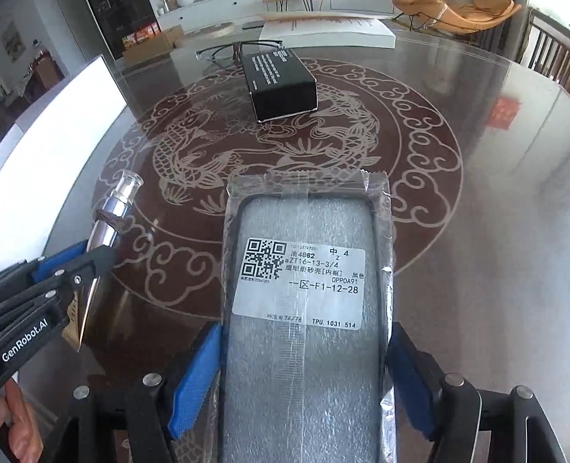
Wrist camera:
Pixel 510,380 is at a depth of 9.4 cm.
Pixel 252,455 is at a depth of 7.9 cm.
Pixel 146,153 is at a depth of 23.6 cm.
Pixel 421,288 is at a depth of 13.4 cm.
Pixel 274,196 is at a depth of 13.1 cm.
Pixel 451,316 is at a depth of 12.2 cm.
